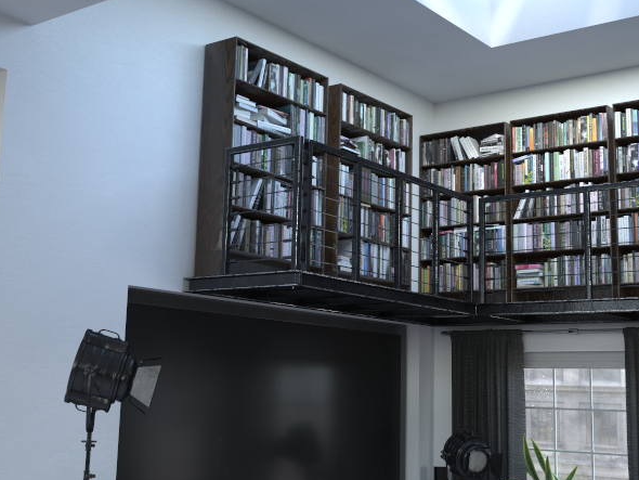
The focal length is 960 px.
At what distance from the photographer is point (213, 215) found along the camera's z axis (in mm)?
6296

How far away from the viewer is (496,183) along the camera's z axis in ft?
27.1

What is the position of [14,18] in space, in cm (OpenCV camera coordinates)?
(-172, -125, 536)

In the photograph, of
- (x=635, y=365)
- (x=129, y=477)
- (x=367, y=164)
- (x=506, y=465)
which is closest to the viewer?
(x=129, y=477)

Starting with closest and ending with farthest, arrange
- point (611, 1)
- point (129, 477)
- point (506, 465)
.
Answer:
point (129, 477), point (611, 1), point (506, 465)

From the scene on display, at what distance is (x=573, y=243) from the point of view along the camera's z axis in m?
7.76

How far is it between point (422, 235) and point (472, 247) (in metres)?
1.21

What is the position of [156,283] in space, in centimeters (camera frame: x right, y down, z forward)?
(-103, 27, 607)

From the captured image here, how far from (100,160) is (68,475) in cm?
184

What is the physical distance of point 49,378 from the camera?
538 cm

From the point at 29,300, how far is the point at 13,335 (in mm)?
213

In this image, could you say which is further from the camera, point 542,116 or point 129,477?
point 542,116

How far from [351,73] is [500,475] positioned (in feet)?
11.2

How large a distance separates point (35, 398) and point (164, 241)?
4.40 feet

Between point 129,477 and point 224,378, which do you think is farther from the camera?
point 224,378

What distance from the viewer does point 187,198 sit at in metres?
6.35

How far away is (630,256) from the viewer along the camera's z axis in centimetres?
678

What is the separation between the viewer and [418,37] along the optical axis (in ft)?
24.2

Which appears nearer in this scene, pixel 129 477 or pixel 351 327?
pixel 129 477

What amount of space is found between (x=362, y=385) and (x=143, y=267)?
8.73ft

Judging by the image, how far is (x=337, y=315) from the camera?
7760mm

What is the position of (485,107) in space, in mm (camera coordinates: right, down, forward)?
(1512, -1203, 8718)

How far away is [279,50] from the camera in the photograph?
724cm
